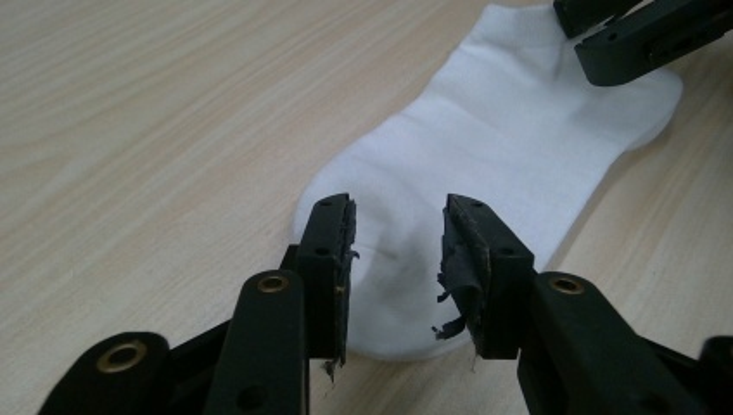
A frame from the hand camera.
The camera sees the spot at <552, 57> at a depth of seventeen centimetres.
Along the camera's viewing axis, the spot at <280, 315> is six centimetres out.
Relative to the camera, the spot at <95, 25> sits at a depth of twenty centimetres.
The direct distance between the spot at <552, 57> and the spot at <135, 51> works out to twenty centimetres.
